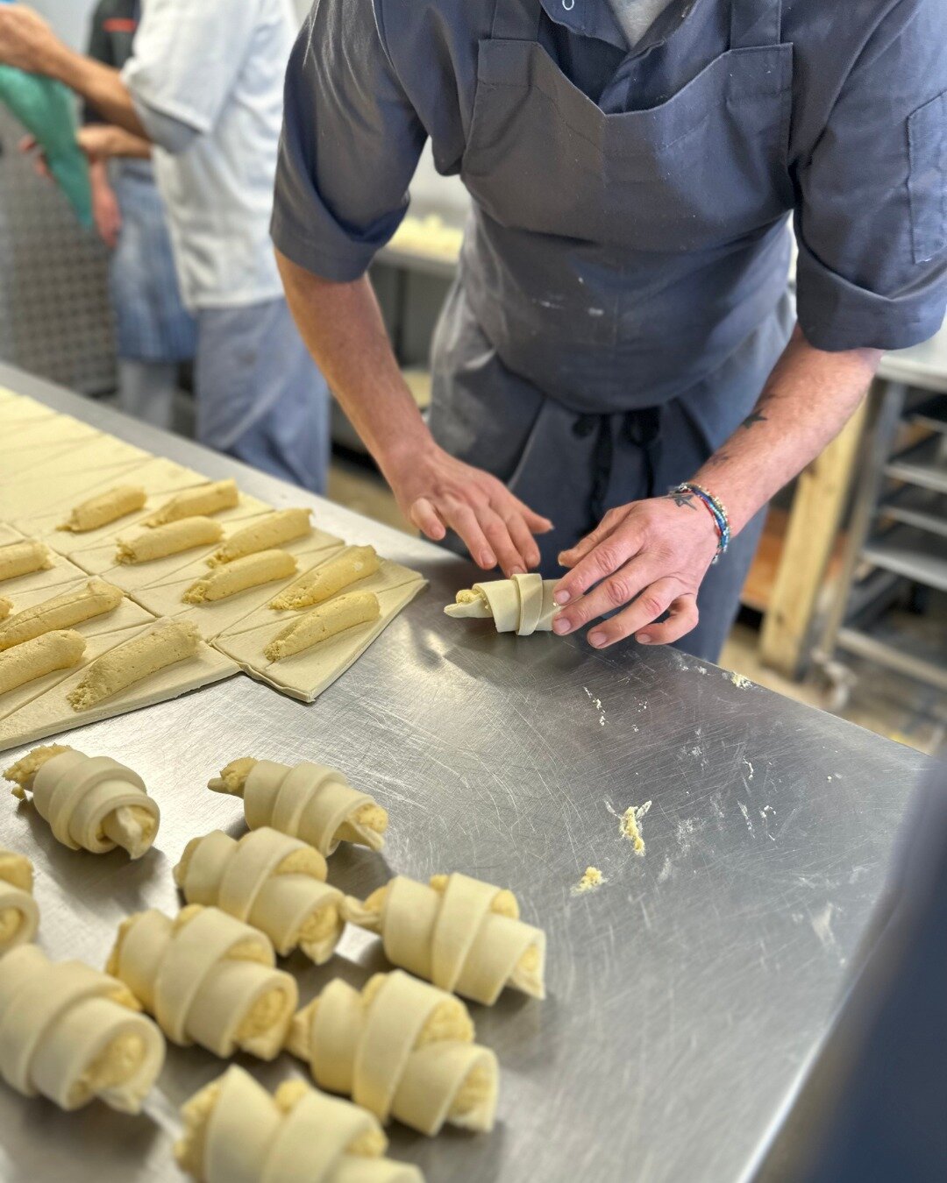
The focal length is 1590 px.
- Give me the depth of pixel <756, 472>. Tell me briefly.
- Estimated at 4.3 feet.
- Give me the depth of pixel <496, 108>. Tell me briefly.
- Estimated at 4.1 feet.
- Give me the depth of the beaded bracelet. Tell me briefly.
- Estimated at 4.2 feet.
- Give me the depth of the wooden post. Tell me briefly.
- Estimated at 7.5 feet.
